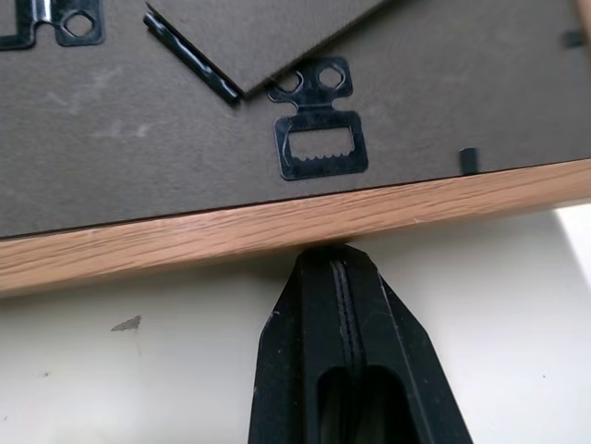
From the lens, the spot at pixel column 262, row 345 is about 65 mm away.
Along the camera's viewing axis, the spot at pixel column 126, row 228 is 72 mm out.
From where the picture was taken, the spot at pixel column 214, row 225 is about 74 mm away.
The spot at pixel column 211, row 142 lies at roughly 81 mm from the camera.
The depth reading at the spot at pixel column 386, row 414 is 58 mm.
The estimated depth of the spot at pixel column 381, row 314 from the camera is 65 mm.
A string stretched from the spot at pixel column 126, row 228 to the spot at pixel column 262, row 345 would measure 36 mm.
